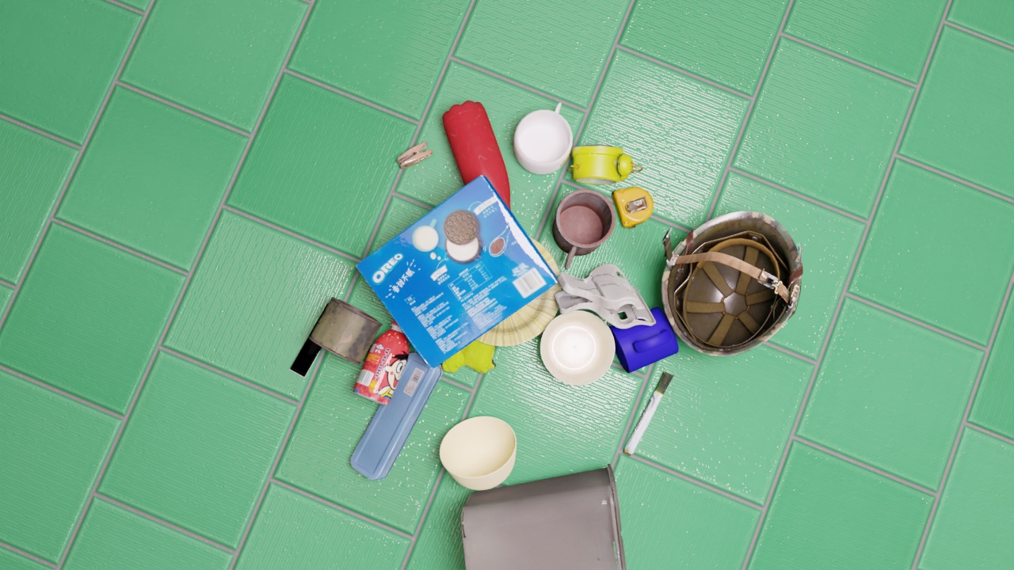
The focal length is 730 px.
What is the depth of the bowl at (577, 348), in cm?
114.7
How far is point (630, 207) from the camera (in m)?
1.170
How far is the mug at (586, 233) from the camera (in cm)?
114.2
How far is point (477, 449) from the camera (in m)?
1.083
